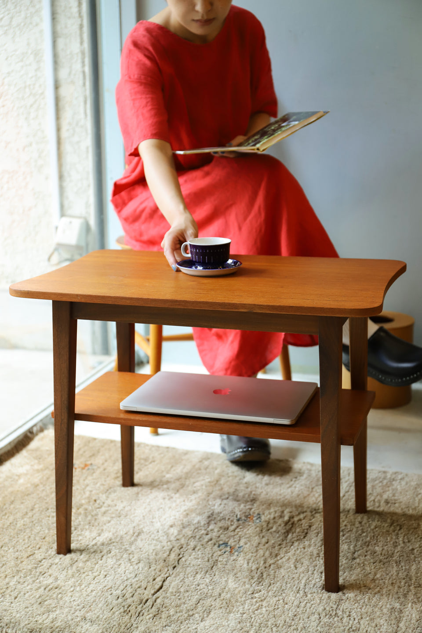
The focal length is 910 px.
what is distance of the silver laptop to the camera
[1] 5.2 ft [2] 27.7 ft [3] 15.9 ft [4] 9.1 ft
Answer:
1
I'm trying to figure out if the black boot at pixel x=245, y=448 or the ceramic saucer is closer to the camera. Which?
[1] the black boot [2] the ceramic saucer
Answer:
2
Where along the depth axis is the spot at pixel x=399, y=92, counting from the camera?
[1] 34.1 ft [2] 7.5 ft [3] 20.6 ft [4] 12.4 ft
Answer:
2
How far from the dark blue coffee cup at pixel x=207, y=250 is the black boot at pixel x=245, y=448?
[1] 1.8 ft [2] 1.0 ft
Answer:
1
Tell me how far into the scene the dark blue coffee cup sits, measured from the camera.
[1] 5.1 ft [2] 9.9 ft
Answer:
1
